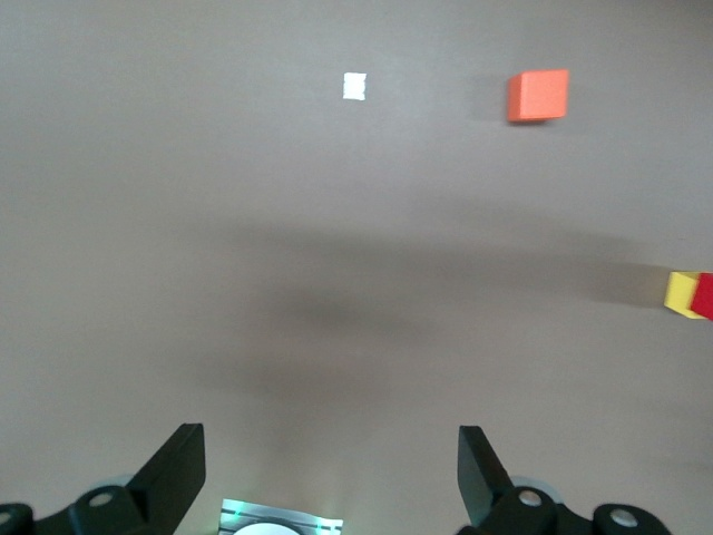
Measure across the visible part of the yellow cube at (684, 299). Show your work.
True size ≈ 5.6 cm
Edges: (684, 272), (684, 315)
Size in the image = 315 - 272 = 43 px
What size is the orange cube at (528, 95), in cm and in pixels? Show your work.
True size ≈ 6.4 cm
Edges: (508, 97), (567, 94)
Size in the image = sqrt((567 - 508)^2 + (97 - 94)^2) = 59 px
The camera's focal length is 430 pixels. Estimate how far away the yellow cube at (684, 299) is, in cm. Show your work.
Distance from the camera = focal length * true size / size in the image = 430 * 5.6 / 43 = 56.0 cm
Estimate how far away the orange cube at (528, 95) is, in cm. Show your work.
Distance from the camera = focal length * true size / size in the image = 430 * 6.4 / 59 = 46.6 cm
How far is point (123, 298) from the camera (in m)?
0.612
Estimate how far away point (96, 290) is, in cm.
60.9
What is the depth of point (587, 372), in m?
0.619
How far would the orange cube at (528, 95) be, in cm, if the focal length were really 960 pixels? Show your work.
Distance from the camera = focal length * true size / size in the image = 960 * 6.4 / 59 = 104.1 cm
